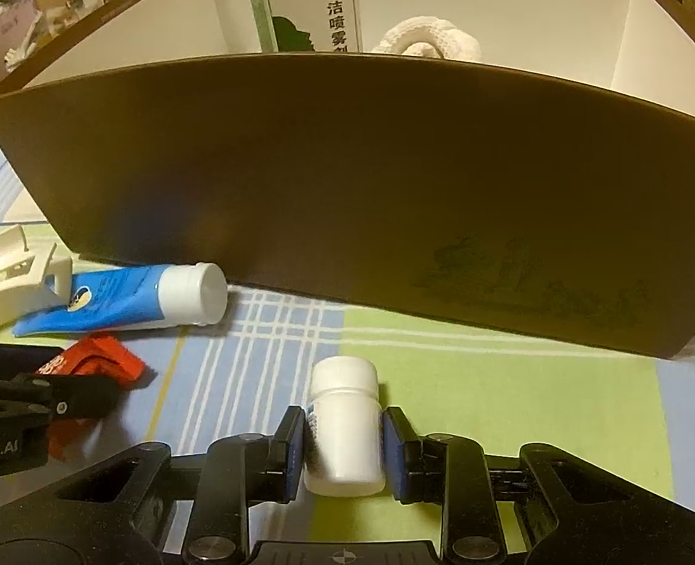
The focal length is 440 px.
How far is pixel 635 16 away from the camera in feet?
0.74

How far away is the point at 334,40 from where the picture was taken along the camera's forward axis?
0.790ft

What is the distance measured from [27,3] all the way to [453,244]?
1.47m

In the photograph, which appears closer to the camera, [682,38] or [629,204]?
[629,204]

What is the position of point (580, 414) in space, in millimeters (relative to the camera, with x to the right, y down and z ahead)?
(96, 53, 161)

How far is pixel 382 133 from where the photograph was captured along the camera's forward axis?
12.5cm

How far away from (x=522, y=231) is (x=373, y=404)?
7.4 centimetres

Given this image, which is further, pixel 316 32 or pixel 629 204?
pixel 316 32

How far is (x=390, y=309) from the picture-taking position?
20.0 centimetres

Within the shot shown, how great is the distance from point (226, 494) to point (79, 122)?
0.15 metres

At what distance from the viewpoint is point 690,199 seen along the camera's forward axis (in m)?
0.10

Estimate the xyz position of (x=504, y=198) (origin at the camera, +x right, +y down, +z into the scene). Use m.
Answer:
(0.048, -0.026, 0.131)

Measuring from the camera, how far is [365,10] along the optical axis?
310 millimetres

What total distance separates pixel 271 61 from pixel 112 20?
204 mm

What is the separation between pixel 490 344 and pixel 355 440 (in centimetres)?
8.6

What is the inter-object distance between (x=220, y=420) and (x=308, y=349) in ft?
0.16

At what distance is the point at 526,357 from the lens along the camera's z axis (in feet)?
0.59

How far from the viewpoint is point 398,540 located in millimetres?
140

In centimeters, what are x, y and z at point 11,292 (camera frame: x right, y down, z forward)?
(-18.7, 0.2, 20.0)

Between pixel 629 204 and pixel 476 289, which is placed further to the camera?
pixel 476 289

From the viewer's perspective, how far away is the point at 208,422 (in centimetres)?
17.5

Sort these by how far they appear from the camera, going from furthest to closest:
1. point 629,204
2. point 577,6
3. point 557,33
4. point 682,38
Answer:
point 557,33 → point 577,6 → point 682,38 → point 629,204

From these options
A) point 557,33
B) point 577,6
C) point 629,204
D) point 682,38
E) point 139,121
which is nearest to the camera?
point 629,204
